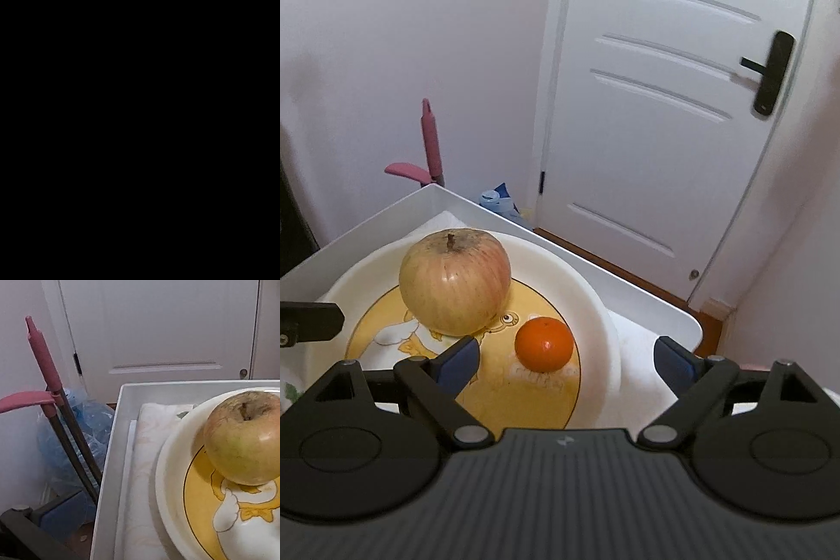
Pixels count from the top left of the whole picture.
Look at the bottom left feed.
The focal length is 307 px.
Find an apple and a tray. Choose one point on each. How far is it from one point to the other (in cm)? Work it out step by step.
Apple: at (251, 436), depth: about 20.1 cm
Tray: at (107, 486), depth: about 20.8 cm
Difference across the image: about 10.5 cm
Depth difference = 20.8 - 20.1 = 0.7 cm
Distance = sqrt(difference across the image^2 + depth difference^2) = sqrt(10.5^2 + 0.7^2) = 10.5 cm
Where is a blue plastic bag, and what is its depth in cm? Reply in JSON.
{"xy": [98, 425], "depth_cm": 81.1}
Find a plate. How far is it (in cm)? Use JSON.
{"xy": [172, 465], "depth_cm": 23.1}
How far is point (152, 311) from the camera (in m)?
1.118
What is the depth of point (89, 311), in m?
1.097
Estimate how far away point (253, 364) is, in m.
1.307
